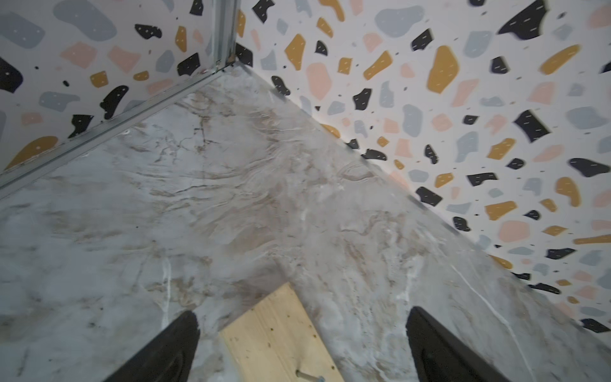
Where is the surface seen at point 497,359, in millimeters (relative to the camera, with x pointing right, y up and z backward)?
(326, -250, -355)

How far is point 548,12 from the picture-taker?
25.7cm

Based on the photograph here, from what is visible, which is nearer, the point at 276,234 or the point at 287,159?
the point at 276,234

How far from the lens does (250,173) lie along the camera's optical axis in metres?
0.331

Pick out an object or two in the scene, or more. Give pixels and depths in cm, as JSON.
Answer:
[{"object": "pale wooden block", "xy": [274, 333], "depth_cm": 21.4}]

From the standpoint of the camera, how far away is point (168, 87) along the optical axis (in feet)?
1.309

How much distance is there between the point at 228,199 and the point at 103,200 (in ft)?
0.441

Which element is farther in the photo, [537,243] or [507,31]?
[537,243]

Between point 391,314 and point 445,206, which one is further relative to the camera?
point 445,206

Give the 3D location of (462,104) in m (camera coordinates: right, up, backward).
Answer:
(0.263, 0.144, -0.350)

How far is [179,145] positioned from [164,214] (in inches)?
3.99

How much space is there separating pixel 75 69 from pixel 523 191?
0.713m

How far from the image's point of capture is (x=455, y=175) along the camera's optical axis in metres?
0.431

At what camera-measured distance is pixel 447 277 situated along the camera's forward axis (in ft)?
1.294

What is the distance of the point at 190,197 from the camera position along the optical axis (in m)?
0.280

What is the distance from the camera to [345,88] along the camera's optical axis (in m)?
0.412

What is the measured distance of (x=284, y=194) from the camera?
0.337m

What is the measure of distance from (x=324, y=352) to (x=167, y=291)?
176 mm
